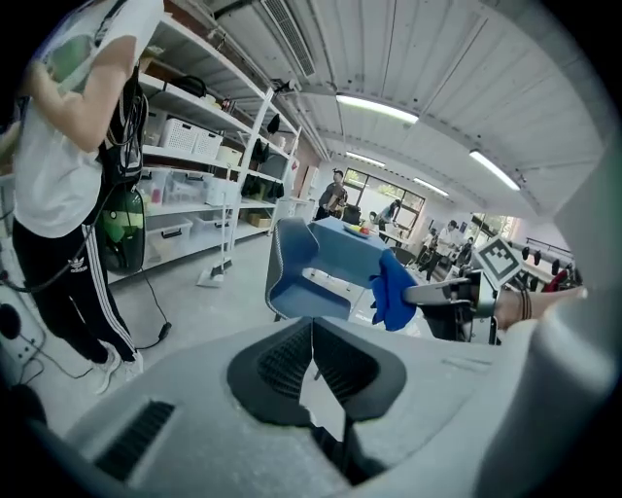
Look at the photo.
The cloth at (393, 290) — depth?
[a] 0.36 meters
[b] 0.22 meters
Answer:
[b] 0.22 meters
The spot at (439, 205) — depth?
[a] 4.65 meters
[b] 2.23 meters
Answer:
[a] 4.65 meters
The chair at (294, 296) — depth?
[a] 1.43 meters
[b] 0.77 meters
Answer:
[b] 0.77 meters
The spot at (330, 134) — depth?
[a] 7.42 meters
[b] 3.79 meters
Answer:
[b] 3.79 meters
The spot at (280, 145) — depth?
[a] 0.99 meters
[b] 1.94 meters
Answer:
[b] 1.94 meters
